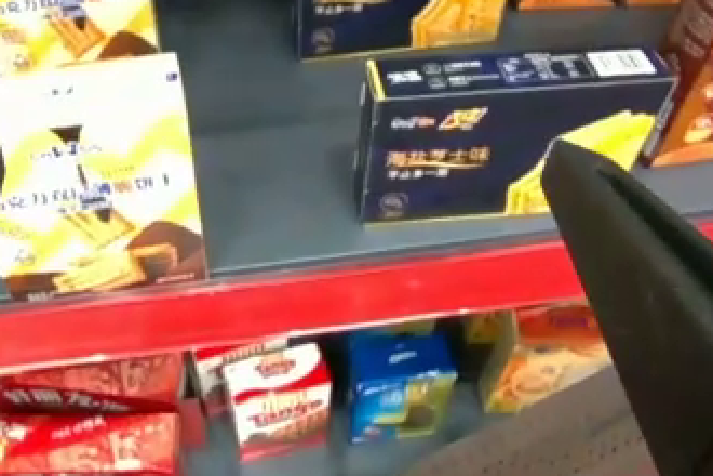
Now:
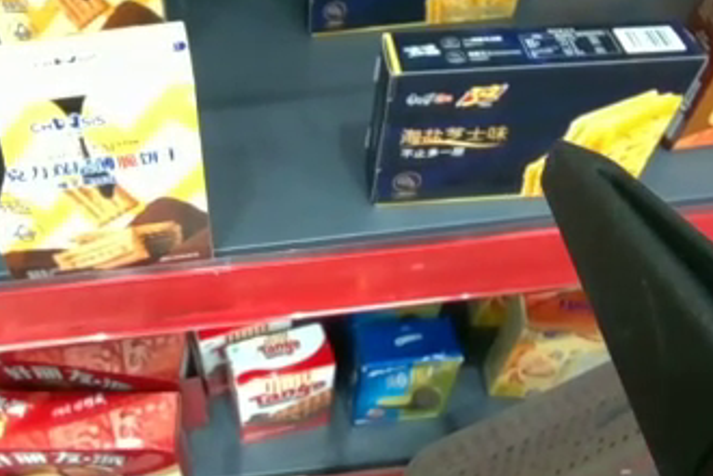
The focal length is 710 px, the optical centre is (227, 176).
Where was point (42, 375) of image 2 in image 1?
[41, 398]
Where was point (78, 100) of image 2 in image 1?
[76, 129]
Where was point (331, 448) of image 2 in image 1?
[330, 467]
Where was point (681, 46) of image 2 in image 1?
[651, 69]
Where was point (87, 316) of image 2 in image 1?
[86, 338]
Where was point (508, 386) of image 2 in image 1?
[503, 402]
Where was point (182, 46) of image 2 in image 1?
[175, 76]
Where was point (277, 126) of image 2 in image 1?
[269, 150]
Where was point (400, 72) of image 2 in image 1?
[384, 98]
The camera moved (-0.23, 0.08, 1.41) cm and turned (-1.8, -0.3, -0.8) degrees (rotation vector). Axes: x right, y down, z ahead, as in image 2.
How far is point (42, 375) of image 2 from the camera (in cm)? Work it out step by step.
Same point in image 1: (41, 398)
Lens distortion: small
With the camera's turn undone = (41, 398) rotated by (1.8, 0.3, 0.8) degrees = (44, 371)
Disparity in y = 371 - 375 = -4 px, too small to triangulate
Estimated depth ≈ 70.0 cm
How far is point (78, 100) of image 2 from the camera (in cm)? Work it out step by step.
Same point in image 1: (76, 129)
Lens distortion: small
With the camera's turn undone = (76, 129) rotated by (1.8, 0.3, 0.8) degrees = (80, 105)
Disparity in y = 105 - 100 = 5 px, too small to triangulate
Estimated depth ≈ 30.3 cm
